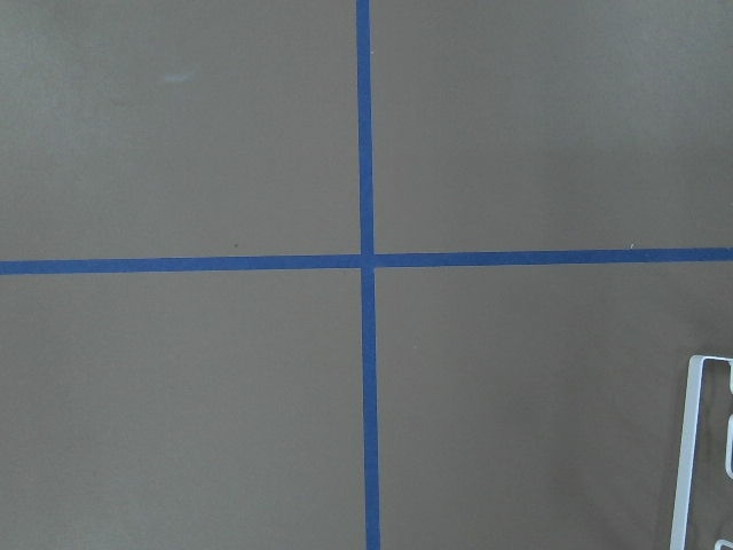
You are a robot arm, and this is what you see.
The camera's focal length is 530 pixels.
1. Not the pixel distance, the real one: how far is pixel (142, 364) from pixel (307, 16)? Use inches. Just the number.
11.5
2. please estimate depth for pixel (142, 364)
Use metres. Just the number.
0.393
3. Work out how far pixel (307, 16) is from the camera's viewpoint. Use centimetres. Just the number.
40.9
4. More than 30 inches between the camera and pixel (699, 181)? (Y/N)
N
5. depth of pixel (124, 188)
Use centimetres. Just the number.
40.0
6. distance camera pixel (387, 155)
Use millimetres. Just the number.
403
